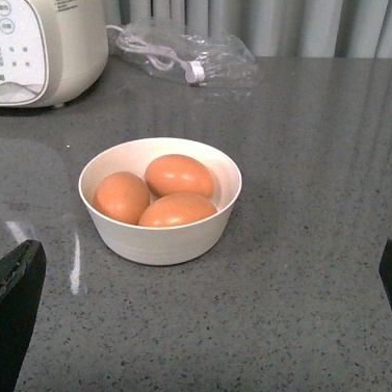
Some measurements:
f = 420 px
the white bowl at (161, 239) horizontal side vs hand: Left
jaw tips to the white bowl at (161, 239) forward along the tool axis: 13 cm
